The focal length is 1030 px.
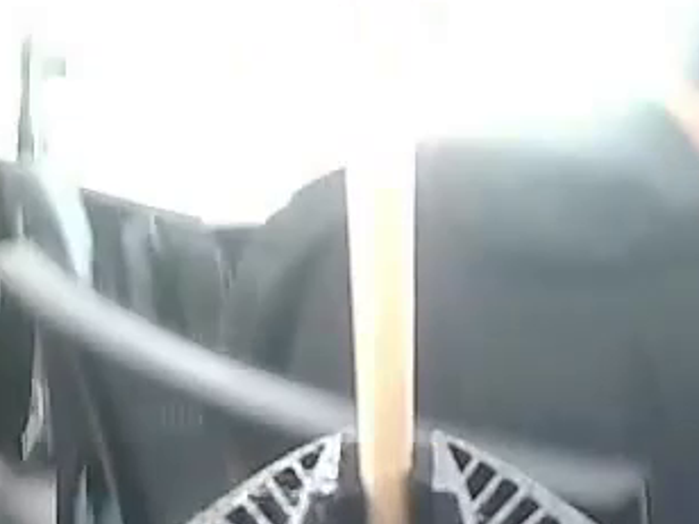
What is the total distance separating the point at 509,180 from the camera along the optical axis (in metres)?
0.539

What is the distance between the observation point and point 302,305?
0.592m

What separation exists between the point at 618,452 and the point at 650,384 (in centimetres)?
3.9

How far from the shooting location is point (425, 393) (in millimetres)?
534

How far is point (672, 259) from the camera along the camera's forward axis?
52.8 centimetres

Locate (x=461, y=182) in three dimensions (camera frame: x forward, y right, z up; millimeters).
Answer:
(546, 60, 42)

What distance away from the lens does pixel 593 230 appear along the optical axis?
52.6 centimetres

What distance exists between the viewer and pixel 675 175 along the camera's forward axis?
54.0 centimetres

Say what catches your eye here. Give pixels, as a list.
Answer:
- chopstick (382,273)

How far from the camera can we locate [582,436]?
0.523m

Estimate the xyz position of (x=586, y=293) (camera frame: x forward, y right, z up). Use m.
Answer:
(0.527, 0.123, -0.017)

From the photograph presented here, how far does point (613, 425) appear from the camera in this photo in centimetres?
52.2

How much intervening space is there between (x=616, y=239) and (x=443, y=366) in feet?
0.367
